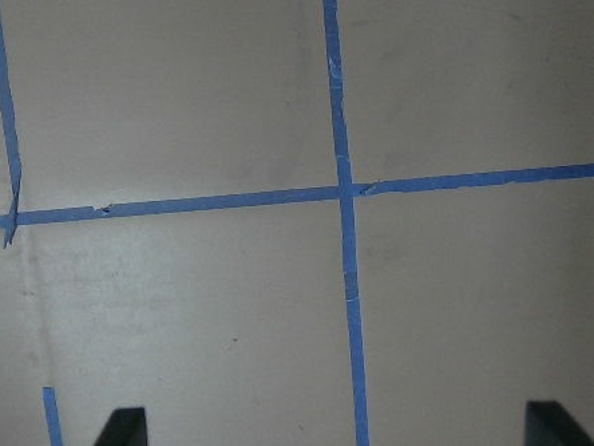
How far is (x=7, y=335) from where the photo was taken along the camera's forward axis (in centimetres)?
49.1

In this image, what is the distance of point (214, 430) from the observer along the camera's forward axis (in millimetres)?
506

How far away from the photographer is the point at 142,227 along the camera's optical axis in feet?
1.55

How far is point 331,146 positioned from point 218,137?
0.275ft

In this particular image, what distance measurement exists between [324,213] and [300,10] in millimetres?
150

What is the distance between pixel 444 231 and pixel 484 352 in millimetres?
103

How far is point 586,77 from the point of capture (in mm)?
443

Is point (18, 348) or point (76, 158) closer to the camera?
point (76, 158)

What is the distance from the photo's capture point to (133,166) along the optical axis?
46.2 cm

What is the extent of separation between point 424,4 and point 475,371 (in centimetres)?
28.2

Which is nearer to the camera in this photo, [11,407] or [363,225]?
[363,225]

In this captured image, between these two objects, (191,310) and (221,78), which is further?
(191,310)

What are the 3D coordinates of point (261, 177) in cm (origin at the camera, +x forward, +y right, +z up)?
(46.2, -2.7, 3.4)

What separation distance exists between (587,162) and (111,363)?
1.297 feet

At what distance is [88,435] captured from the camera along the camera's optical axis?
1.668 feet

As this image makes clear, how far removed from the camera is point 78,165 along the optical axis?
1.515 ft

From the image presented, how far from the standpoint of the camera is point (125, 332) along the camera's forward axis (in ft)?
1.61

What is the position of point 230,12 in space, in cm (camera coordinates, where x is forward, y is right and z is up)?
(43.7, -4.8, 15.1)

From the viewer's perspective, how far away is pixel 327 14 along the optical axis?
0.44 m

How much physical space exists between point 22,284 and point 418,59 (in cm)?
34.6

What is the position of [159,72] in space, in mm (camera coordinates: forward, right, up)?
(447, -100, 110)
